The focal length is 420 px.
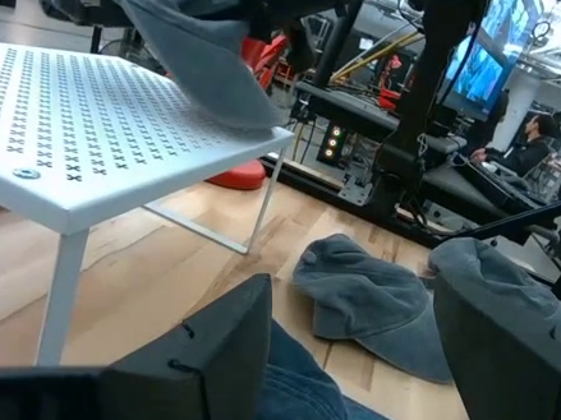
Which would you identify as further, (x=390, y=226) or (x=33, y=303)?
(x=390, y=226)

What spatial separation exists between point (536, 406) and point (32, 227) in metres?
0.483

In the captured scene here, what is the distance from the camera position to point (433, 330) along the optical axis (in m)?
0.412

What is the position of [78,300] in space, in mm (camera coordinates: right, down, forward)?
(-173, 79, 371)

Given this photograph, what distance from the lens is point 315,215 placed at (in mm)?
785

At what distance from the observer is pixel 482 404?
0.078 meters

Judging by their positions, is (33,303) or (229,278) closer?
(33,303)

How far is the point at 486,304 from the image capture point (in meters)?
0.080

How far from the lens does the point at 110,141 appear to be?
0.257 m

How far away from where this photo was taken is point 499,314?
0.246 feet

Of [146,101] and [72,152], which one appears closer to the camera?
[72,152]

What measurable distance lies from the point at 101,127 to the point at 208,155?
6.9 centimetres

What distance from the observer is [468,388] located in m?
0.083

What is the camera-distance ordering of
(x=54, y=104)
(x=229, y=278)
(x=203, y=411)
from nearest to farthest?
(x=203, y=411), (x=54, y=104), (x=229, y=278)

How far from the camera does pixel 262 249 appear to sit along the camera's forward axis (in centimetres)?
56.4

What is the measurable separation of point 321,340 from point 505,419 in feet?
1.196

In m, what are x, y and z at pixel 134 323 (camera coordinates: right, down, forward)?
(-0.124, 0.098, 0.363)

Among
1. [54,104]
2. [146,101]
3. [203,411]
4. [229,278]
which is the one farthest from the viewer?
[229,278]

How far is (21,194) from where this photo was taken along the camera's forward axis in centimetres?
17.6

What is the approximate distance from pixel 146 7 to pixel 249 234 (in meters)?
0.330

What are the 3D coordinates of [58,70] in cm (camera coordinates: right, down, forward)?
(-18.5, -11.6, 36.3)

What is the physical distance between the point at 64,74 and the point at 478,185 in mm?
1107

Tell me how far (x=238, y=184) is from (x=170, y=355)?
2.204 feet
